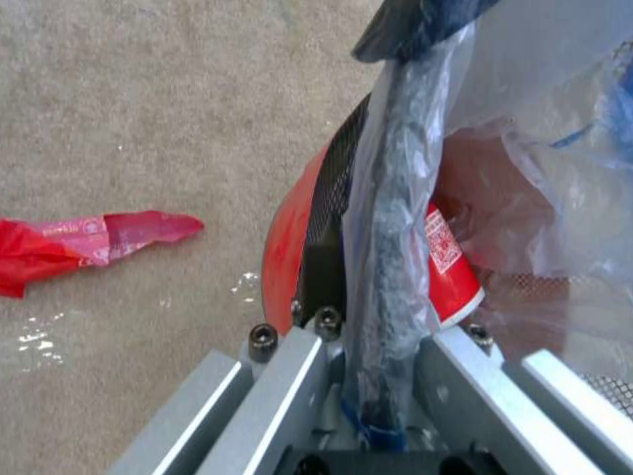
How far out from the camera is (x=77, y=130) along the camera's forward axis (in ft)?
1.377

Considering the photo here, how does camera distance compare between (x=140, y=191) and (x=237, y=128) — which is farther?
(x=237, y=128)

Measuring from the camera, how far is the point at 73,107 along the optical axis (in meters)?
0.427

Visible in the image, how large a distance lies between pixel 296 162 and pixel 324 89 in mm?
144

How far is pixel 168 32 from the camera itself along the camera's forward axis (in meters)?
0.518

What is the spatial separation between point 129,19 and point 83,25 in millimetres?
62

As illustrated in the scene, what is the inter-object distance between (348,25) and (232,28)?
0.257m

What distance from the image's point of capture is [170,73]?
1.629 feet

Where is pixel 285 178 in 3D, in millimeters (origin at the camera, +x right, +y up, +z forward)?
(-49, 70, 517)

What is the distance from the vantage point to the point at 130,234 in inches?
15.34

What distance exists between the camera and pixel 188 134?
18.81 inches

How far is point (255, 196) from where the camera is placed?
1.602ft

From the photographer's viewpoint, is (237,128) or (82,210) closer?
(82,210)

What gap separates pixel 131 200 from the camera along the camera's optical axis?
421mm

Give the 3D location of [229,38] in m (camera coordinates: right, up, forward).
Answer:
(-0.150, 0.257, 0.561)

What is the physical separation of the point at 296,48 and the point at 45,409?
0.542 m

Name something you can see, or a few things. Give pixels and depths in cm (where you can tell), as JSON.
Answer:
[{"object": "red wrapper", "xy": [82, 241], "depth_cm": 35.5}, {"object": "red-white carton", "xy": [452, 265]}]

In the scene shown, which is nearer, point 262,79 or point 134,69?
point 134,69
